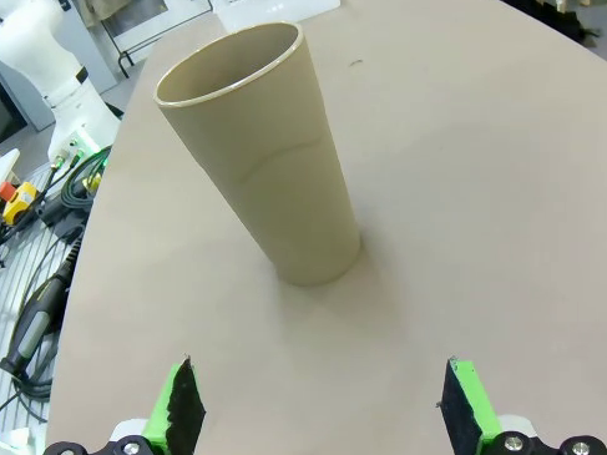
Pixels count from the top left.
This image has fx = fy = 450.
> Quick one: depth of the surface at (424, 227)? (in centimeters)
~31.3 centimeters.
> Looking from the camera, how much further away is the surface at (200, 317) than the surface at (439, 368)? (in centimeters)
~9.0 centimeters.
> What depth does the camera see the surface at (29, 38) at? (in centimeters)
~71.1 centimeters.
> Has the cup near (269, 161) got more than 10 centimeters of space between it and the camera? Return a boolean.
True
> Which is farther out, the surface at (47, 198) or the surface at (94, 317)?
The surface at (47, 198).
